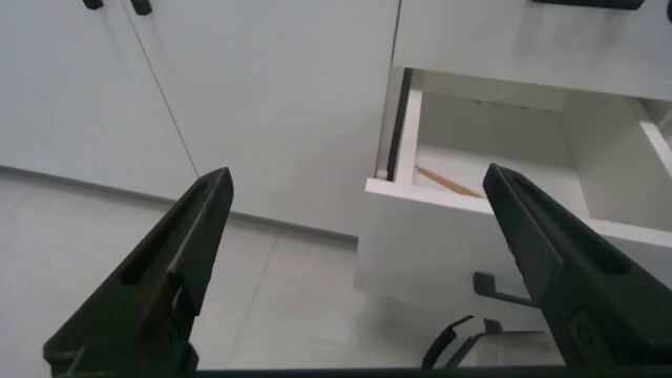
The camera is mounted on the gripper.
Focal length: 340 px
Q: Where along the depth axis is point [424, 103], counting from the camera? Answer in a sentence.
A: That's 68.4 cm.
Q: So how far away from us is point [296, 55] in this picture? Tell me briefly.
A: Looks like 48.1 cm.
Q: What is the distance between the camera and point [573, 74]? Answer in a sentence.
A: I'd say 41.2 cm.
Q: whats closer to the camera point [321, 302] or point [593, 117]
Answer in a sentence.
A: It looks like point [593, 117] is nearer.
Q: distance between point [573, 74] and point [111, 237]? Tell me briefly.
A: About 104.8 cm, straight-line.
Q: Let me know the depth of point [462, 265]. Tell me briefly.
A: Approximately 36.7 cm.
Q: How far would I have to move to get from point [424, 103] to point [296, 55] in a straight line? Tell me briefly.
A: Roughly 30.9 cm in a straight line.
